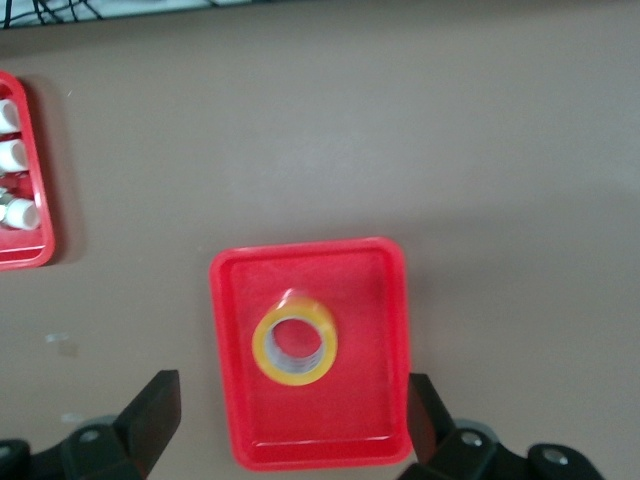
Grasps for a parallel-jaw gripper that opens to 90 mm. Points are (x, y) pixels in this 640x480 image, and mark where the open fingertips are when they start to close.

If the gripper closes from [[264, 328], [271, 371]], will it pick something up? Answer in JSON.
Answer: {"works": false, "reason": "finger_hits_object"}

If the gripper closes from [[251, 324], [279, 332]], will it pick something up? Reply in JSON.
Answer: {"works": true}

